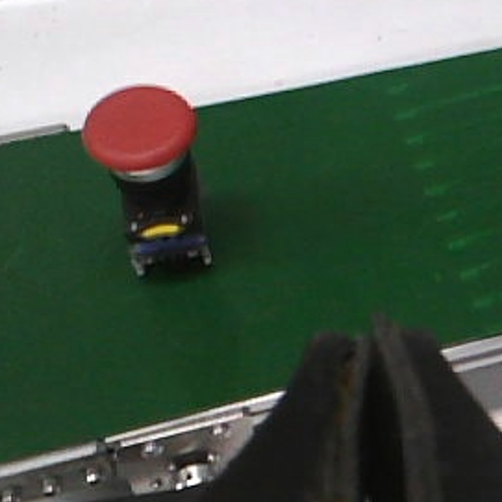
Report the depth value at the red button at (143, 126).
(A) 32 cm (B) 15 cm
(A)
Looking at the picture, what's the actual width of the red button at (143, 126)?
4 cm
